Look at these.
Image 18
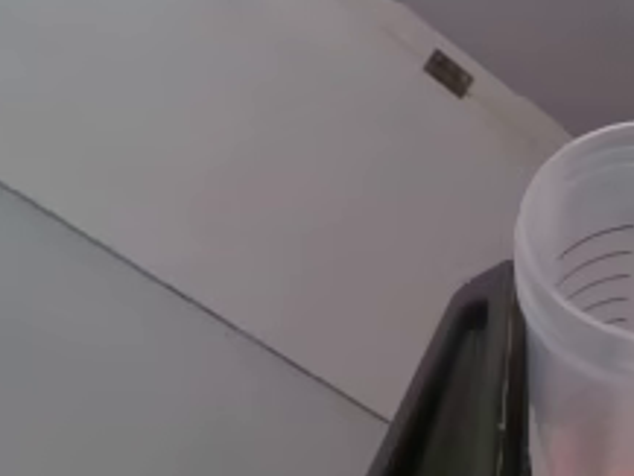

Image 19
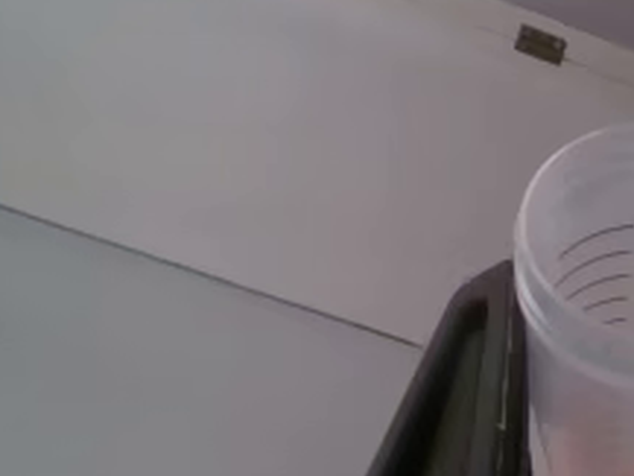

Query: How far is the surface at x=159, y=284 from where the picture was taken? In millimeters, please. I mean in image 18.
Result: about 1098 millimetres
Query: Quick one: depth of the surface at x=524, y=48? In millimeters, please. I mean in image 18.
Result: about 1068 millimetres
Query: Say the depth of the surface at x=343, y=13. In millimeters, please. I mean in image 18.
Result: about 859 millimetres
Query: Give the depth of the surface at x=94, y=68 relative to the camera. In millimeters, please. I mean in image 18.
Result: about 972 millimetres
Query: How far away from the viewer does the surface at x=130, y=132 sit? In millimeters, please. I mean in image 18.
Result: about 999 millimetres
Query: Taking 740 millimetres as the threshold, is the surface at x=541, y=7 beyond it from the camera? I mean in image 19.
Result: yes
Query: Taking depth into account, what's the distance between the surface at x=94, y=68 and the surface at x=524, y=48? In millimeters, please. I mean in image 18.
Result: about 445 millimetres
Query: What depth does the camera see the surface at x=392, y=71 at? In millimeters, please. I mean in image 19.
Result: about 885 millimetres
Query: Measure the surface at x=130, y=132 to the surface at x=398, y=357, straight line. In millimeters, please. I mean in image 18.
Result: about 352 millimetres
